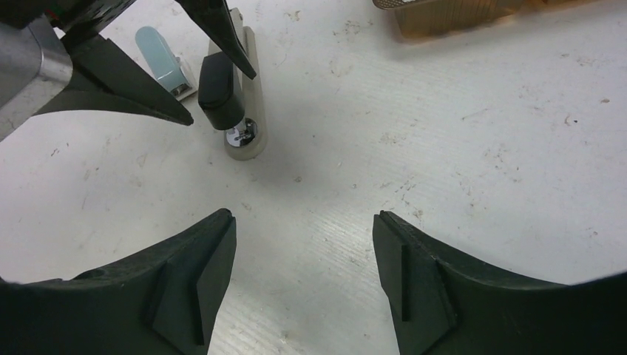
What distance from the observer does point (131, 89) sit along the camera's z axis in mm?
187

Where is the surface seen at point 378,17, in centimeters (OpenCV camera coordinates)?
(6.4, -15.0, 30.1)

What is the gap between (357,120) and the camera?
25.8 cm

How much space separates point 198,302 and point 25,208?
315 millimetres

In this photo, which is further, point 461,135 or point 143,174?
point 143,174

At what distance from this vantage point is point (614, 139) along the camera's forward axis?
20.6cm

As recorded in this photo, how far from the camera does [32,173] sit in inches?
12.74

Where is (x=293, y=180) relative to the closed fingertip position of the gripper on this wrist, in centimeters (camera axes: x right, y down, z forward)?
(-1.0, -1.6, 9.9)

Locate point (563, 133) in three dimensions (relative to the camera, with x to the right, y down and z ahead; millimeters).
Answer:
(171, -29, 215)

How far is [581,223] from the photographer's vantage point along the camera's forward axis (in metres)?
0.190

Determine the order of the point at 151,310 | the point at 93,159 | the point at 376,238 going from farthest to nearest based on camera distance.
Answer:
1. the point at 93,159
2. the point at 376,238
3. the point at 151,310

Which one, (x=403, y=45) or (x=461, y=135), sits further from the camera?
(x=403, y=45)

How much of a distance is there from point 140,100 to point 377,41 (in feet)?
0.669

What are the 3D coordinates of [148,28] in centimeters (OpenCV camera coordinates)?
(-15.0, -13.6, 29.2)

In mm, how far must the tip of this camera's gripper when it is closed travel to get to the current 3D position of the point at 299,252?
82

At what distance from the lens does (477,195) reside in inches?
8.31

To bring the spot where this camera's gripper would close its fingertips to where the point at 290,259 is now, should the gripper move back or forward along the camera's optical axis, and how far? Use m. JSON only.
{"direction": "forward", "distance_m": 0.074}

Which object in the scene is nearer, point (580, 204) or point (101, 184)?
point (580, 204)

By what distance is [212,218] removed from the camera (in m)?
0.129

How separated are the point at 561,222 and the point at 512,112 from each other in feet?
0.274

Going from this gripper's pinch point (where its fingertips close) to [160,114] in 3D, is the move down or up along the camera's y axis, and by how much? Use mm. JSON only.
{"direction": "up", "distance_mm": 59}

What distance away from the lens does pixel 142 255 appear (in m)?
0.090

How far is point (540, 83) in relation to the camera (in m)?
0.235

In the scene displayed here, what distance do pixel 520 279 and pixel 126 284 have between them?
0.084 meters

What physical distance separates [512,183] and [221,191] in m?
0.211

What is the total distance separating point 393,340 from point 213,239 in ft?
0.433

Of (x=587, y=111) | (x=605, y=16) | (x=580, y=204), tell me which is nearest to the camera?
(x=580, y=204)
